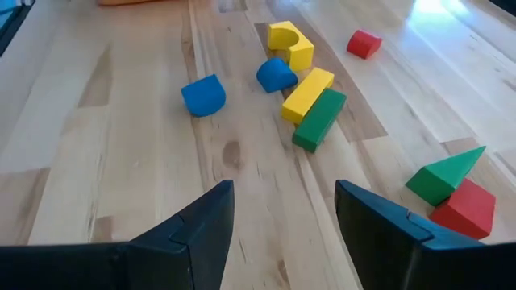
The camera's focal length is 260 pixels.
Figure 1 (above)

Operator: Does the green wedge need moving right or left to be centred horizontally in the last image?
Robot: Left.
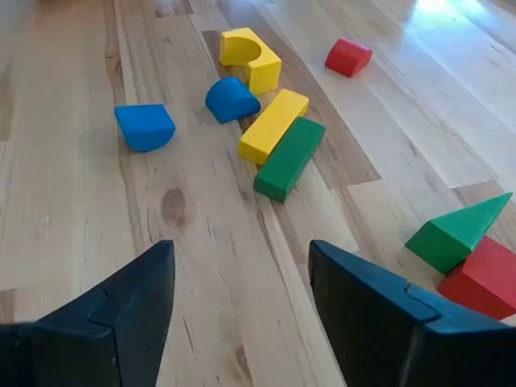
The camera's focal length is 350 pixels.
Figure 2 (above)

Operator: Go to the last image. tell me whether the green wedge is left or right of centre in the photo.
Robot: Right.
